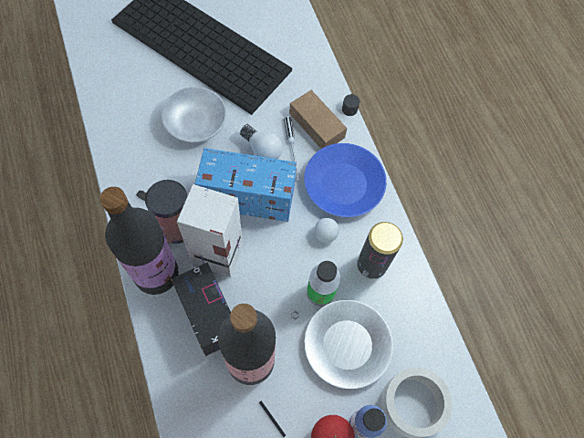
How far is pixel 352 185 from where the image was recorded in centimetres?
106.5

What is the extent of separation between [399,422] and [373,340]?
0.137 m

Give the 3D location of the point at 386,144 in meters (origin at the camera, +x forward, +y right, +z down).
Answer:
(1.889, 0.304, -0.239)

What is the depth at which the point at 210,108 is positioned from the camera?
111.4 cm

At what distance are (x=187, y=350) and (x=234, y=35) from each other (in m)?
0.625

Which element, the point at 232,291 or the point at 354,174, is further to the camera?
the point at 354,174

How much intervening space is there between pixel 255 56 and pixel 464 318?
97.7cm

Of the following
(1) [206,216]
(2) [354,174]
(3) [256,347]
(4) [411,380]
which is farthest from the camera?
(2) [354,174]

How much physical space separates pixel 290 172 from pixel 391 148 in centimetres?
98.5

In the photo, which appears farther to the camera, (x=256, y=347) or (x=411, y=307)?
(x=411, y=307)

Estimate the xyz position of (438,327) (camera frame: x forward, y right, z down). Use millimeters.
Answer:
(973, 243, 179)

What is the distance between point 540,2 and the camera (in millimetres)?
2148

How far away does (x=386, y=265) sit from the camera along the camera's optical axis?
0.940 m

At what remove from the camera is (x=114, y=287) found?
167.1 cm

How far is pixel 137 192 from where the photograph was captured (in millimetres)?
1048

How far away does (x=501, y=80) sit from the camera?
200.4cm

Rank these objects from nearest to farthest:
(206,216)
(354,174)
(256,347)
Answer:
(256,347), (206,216), (354,174)

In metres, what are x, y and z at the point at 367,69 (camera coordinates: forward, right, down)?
(2.001, 0.257, -0.509)

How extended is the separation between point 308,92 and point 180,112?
9.68 inches

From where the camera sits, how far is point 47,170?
1.808 meters

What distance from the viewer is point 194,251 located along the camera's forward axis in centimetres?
92.1

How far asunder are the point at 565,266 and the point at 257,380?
121.9 centimetres

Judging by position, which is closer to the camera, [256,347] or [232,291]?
[256,347]
